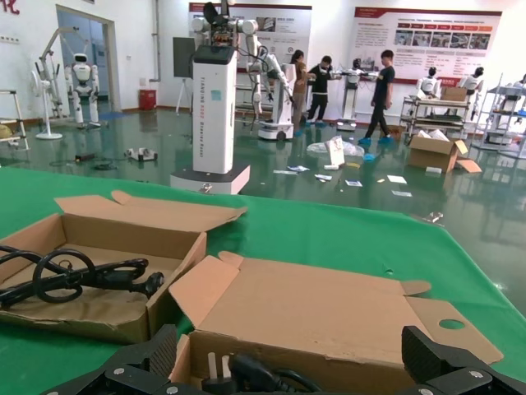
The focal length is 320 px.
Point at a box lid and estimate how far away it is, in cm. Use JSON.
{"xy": [125, 206], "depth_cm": 67.5}
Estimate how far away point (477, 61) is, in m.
5.88
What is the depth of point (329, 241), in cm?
60.6
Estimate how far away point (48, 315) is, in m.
0.37
